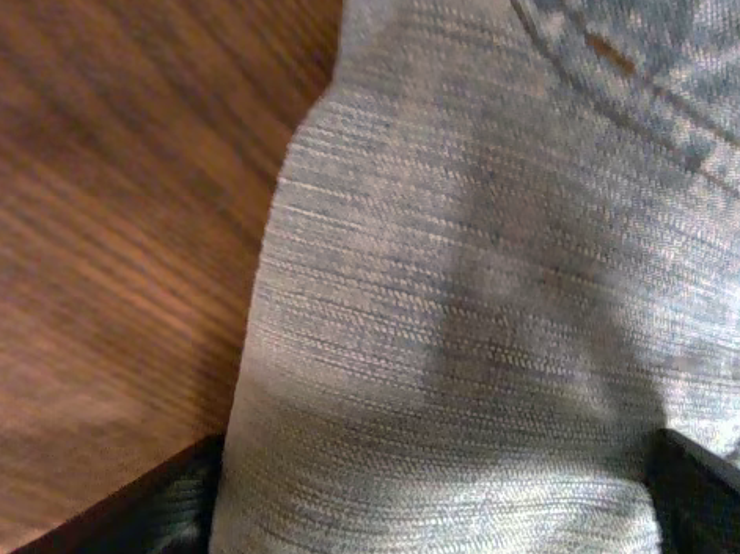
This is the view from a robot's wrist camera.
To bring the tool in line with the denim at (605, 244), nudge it right.
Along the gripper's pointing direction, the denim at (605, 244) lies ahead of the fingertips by 0.4 in.
